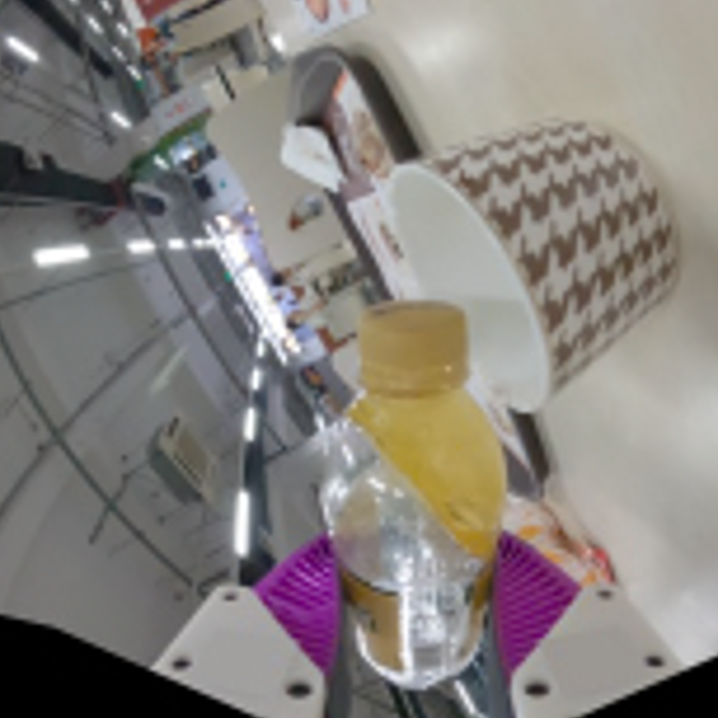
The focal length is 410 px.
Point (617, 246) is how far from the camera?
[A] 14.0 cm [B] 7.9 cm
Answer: B
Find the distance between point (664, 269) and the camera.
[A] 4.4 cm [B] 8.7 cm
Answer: B
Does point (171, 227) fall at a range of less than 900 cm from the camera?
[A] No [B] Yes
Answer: B
